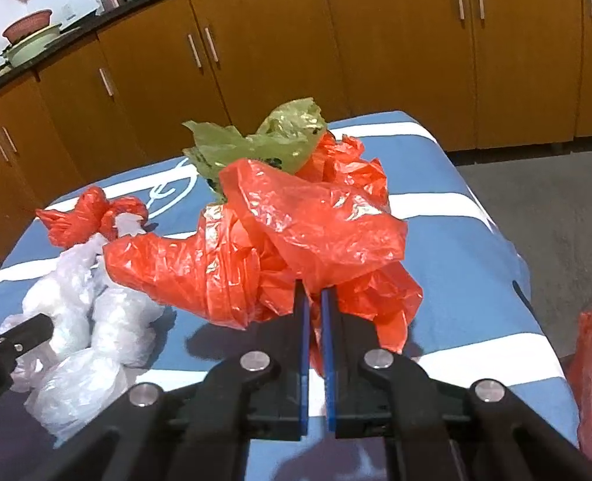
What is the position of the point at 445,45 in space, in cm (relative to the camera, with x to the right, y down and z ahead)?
(39.9, -51.6, 79.9)

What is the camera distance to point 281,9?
2.649ft

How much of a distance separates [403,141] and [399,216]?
0.12 metres

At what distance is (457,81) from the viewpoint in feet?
2.83

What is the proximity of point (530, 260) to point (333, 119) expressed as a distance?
0.68 m

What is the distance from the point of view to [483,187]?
0.97 meters

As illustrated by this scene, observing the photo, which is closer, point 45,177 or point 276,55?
point 276,55

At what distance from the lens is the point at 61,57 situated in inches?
38.23

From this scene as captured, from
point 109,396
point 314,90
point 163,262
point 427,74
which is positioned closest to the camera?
point 163,262

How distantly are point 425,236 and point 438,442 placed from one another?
0.19 metres

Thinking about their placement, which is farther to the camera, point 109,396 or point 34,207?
point 34,207

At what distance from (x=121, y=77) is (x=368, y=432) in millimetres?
1251

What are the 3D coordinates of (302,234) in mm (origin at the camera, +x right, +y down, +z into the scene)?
(2, -2, 127)

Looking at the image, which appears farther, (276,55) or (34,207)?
(34,207)

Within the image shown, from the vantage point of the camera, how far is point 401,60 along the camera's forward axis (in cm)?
85.6

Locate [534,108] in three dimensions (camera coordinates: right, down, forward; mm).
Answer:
(725, -383, 861)

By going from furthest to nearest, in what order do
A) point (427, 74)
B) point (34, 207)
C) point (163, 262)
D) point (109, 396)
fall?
point (34, 207) > point (427, 74) > point (109, 396) > point (163, 262)

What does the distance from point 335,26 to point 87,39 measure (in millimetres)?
829

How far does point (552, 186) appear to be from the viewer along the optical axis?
0.88 metres

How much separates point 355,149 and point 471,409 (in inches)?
8.19

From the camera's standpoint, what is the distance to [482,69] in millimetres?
820

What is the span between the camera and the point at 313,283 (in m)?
0.12

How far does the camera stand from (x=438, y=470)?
50 millimetres
